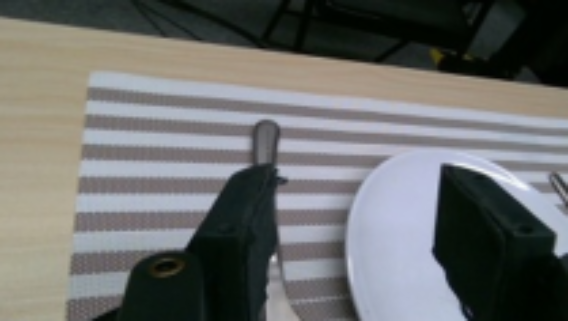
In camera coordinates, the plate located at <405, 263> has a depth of 241 millimetres.
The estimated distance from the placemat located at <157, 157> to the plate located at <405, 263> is 162 millimetres.
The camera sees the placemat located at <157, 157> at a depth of 252 millimetres.
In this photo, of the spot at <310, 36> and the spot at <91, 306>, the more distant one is the spot at <310, 36>.
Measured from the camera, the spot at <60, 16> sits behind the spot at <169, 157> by 978 millimetres.
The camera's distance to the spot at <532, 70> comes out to 1432 millimetres.
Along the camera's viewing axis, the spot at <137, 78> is 287 millimetres out.
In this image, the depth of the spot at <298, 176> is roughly 269 millimetres.
